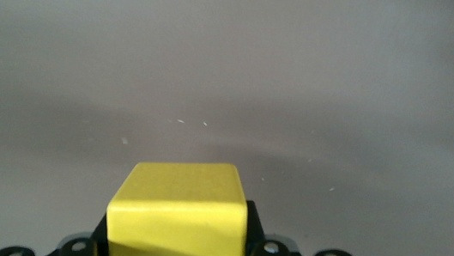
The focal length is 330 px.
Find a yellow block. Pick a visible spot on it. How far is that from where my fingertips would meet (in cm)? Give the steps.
Where the fingertips would meet: at (186, 218), depth ≈ 16.4 cm
Yellow block: at (176, 216), depth ≈ 11.5 cm
Ahead = object depth - fingertip depth = 11.5 - 16.4 = -4.9 cm
Right of the fingertips ≈ 0.0 cm
Down from the fingertips ≈ -1.9 cm
Distance = √(ahead² + right² + down²) = √((-4.9)² + 0.0² + (-1.9)²) = 5.3 cm
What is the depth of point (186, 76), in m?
0.28
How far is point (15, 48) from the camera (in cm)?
28.0
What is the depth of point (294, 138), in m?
0.29
